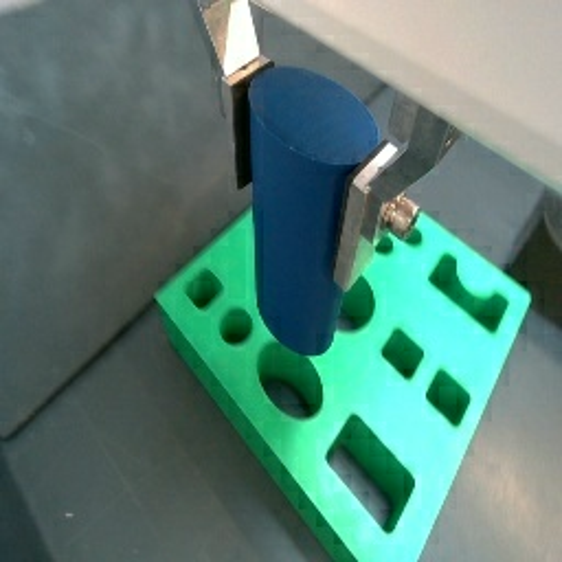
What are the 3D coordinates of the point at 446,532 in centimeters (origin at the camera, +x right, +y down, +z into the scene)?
(12.8, 13.9, 25.4)

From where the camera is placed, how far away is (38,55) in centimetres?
27.6

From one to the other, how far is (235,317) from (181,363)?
0.218ft

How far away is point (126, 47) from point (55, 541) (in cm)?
31.1

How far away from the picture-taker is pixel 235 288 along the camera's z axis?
289mm

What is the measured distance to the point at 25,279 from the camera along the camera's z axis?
273 millimetres

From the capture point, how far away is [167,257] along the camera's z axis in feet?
1.124

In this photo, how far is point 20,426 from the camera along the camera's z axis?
277 millimetres

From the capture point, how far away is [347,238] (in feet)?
0.432

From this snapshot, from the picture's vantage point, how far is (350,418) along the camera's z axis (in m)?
0.247

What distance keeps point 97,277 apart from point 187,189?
0.355 feet

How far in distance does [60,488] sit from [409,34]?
0.310 metres

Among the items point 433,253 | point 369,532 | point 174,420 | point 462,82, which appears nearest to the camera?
point 462,82

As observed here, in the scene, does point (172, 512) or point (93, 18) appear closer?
point (172, 512)

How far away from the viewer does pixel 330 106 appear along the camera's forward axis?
0.443 feet

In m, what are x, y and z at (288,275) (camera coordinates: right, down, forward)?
(0.006, -0.003, 0.156)

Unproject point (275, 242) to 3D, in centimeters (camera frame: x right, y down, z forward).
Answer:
(0.0, -1.3, 15.0)

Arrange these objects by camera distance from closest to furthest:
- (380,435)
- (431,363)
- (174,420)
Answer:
1. (380,435)
2. (431,363)
3. (174,420)

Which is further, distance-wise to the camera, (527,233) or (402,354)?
(527,233)

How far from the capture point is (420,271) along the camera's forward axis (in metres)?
0.304

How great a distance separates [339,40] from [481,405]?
245 mm

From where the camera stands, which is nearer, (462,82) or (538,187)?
(462,82)

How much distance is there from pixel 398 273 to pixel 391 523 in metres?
0.151
